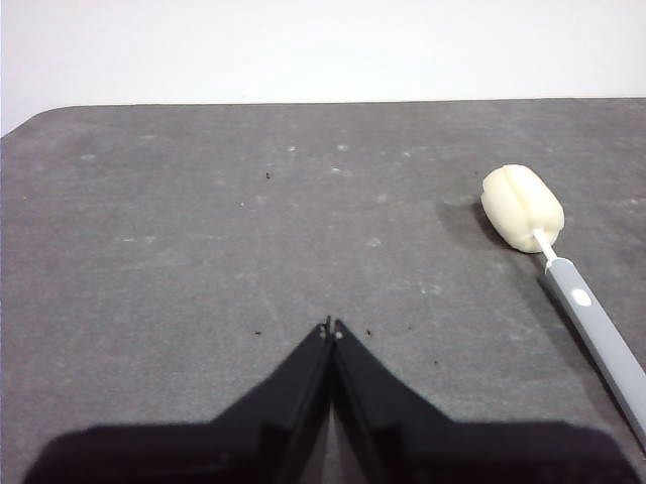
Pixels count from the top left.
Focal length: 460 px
**Report the depth value at pixel x=98, y=164. (Unit: cm)**
51.1 centimeters

**Between pixel x=343, y=280 and pixel x=564, y=47, which is further from where the shot was taken?**
pixel x=564, y=47

**What's the depth to pixel x=516, y=375? (Unit: cm)**
27.1 centimeters

